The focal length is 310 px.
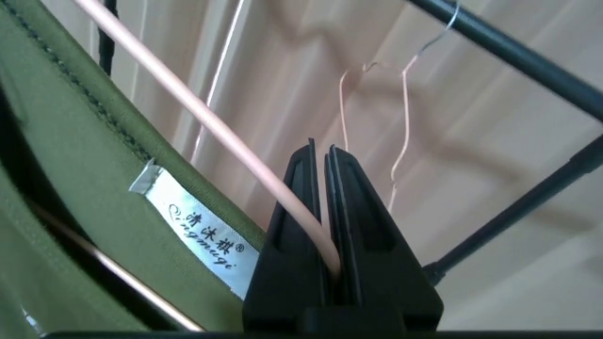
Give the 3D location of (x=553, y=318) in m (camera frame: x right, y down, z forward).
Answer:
(0.556, 0.326, 0.660)

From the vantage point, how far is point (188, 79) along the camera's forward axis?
2.187 feet

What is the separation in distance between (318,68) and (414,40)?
0.168m

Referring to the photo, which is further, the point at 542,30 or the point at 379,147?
the point at 379,147

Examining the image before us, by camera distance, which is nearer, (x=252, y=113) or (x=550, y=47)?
(x=550, y=47)

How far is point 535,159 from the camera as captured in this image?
50.9cm

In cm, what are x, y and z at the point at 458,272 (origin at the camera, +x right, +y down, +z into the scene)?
(37.5, 24.3, 71.6)

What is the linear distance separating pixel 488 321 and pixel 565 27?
0.675 metres

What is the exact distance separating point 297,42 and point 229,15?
14.1 centimetres

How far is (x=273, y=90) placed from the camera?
0.620 metres

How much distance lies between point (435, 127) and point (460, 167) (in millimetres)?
91

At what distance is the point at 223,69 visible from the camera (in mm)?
631

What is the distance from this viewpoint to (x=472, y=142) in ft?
1.739

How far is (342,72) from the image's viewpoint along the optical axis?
0.550 m

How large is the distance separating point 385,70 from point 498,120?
0.661ft

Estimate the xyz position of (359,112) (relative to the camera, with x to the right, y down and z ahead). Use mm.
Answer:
(113, -109, 579)

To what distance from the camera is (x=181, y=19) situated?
0.588 meters

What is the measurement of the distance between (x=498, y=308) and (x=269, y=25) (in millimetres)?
814

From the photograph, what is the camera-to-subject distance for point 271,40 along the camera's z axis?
561mm

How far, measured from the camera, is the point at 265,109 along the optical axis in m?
0.654

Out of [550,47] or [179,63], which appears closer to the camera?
[550,47]
